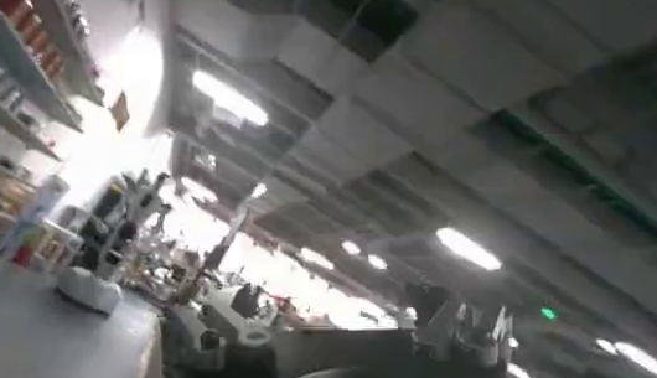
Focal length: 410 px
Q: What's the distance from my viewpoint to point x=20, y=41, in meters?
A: Point x=20, y=41 sits about 1.921 meters away.
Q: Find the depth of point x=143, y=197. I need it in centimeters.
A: 437.4 centimeters.
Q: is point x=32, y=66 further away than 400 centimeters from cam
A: no
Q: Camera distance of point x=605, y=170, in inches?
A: Around 136.4 inches.
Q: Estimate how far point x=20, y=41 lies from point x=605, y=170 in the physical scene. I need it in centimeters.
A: Best guess: 418.7 centimeters.
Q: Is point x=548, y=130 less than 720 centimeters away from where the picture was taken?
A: yes
